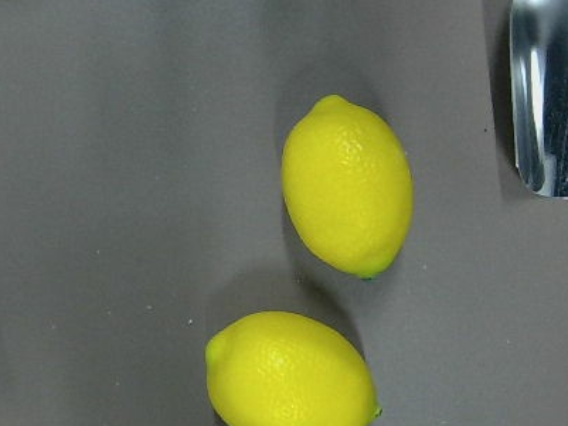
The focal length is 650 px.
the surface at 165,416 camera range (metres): 0.366
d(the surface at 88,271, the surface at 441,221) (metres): 0.200
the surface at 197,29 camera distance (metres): 0.367
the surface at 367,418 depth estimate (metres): 0.328
